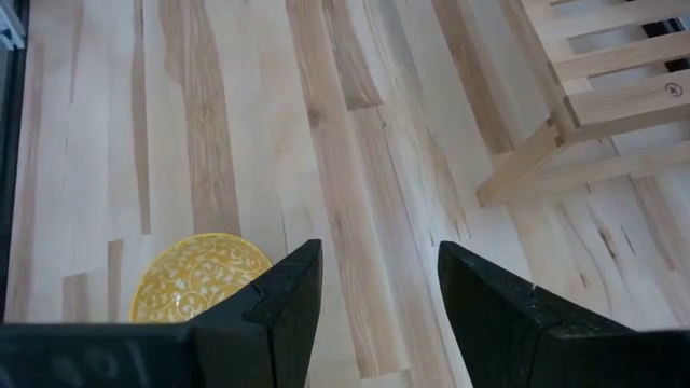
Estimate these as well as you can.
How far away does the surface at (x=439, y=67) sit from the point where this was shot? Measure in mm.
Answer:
roughly 404 millimetres
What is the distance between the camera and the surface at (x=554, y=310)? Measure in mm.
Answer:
roughly 63 millimetres
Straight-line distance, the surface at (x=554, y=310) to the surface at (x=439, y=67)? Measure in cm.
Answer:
roughly 38.6 centimetres
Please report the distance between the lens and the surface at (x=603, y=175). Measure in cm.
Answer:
roughly 35.6 centimetres
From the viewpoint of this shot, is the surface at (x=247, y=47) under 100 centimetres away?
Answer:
yes
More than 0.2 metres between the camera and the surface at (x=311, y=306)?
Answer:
no
